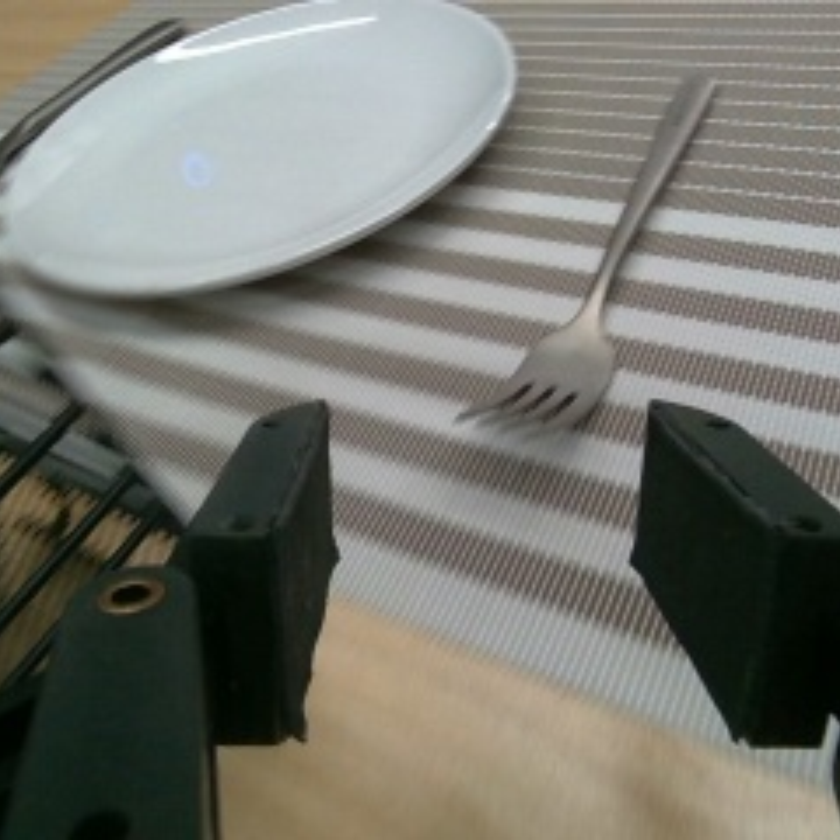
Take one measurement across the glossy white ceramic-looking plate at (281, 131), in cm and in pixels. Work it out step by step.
Real span ≈ 19.6 cm
Opposite edges: (3, 230), (511, 61)
Span in the image = √((511 - 3)² + (230 - 61)²) = 535 px
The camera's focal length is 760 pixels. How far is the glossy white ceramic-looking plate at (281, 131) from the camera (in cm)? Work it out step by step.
Distance = focal length · real span / span in the image = 760 · 19.6 / 535 = 27.8 cm
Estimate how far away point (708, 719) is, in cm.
13.9
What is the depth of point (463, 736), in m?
0.15
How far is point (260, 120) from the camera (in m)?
0.32
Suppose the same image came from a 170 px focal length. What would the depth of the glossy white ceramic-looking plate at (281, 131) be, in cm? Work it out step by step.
Distance = focal length · real span / span in the image = 170 · 19.6 / 535 = 6.2 cm
